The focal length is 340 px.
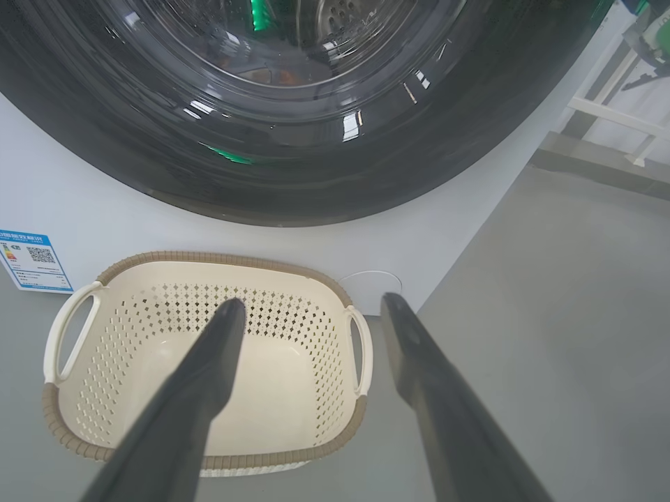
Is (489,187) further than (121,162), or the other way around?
(489,187)

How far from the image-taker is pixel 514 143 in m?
0.345

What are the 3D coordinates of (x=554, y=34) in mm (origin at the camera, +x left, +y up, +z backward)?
(-154, 152, -231)

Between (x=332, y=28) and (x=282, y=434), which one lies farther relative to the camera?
(x=282, y=434)

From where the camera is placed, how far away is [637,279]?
839 millimetres

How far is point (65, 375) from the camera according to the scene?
0.911ft

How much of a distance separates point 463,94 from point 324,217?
0.508 feet

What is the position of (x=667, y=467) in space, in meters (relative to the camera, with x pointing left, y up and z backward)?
(-0.485, -0.316, -0.484)

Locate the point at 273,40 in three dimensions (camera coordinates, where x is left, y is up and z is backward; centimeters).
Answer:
(5.0, 17.3, -27.0)

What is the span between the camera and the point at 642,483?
45.7 centimetres

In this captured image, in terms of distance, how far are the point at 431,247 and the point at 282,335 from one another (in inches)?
9.29

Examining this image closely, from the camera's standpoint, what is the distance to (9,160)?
0.944 ft

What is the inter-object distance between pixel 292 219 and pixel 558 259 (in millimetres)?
759

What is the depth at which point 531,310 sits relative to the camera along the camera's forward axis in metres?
0.660

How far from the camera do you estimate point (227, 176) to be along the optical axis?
0.292 meters

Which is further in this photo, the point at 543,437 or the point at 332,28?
the point at 543,437

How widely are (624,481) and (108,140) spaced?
0.723m

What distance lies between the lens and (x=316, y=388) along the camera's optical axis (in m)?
0.437

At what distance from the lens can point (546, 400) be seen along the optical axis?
1.699ft

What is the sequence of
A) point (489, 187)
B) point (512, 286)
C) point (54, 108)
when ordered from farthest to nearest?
1. point (512, 286)
2. point (489, 187)
3. point (54, 108)

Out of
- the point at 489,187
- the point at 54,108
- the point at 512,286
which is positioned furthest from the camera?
the point at 512,286

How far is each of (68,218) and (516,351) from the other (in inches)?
25.96

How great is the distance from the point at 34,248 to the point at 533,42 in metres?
0.521
